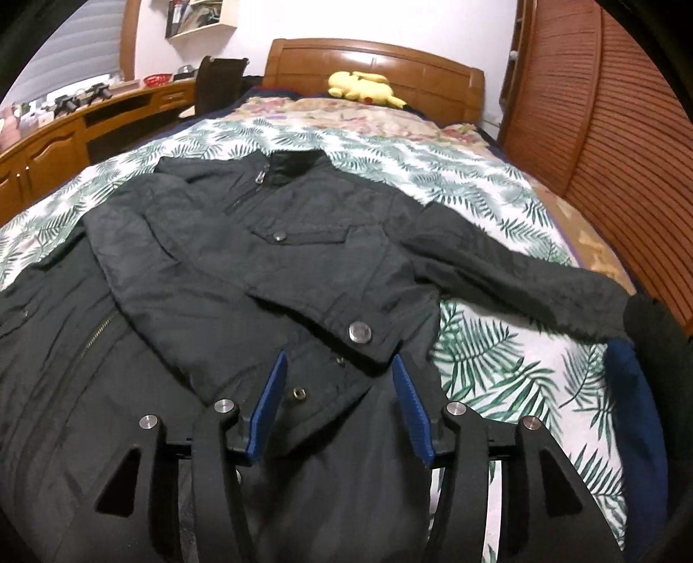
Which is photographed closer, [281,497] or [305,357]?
[281,497]

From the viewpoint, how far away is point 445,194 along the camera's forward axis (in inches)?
17.29

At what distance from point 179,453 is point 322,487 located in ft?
0.271

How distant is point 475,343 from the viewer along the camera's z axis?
0.214 metres

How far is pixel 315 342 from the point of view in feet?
0.564

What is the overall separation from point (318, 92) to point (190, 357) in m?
1.776

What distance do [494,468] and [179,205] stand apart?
0.424 metres

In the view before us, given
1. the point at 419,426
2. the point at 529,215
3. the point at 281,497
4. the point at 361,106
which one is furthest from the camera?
the point at 361,106

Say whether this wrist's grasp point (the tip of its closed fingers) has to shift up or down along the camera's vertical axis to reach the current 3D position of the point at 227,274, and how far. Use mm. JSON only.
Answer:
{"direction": "up", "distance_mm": 48}

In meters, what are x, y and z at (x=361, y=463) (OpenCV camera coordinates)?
(0.012, 0.094, 0.120)

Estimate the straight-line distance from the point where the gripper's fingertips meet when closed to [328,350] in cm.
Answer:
4.3

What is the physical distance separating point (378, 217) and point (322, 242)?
8.9cm

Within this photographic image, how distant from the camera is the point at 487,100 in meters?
1.282

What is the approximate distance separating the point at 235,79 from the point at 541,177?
1.633m

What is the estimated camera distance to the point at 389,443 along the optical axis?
12.4 cm

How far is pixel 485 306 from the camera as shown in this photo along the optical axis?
24.2 centimetres

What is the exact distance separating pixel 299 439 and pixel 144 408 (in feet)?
0.327

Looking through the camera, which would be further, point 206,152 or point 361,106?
point 361,106

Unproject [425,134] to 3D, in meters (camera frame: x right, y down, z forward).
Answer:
(0.398, -0.710, 1.044)

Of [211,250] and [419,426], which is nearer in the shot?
[419,426]

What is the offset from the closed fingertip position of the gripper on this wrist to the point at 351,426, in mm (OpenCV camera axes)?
(6, 43, 9)

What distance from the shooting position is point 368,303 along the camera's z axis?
20.6 cm

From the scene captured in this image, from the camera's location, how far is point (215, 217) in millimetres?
300

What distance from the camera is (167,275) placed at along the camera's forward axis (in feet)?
0.640

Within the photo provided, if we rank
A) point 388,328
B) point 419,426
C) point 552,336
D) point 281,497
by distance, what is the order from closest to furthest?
point 419,426
point 281,497
point 388,328
point 552,336

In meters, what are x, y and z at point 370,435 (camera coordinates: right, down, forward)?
(0.018, 0.083, 0.132)

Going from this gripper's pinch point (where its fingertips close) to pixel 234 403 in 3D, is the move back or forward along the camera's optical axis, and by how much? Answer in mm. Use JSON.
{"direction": "back", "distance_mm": 54}
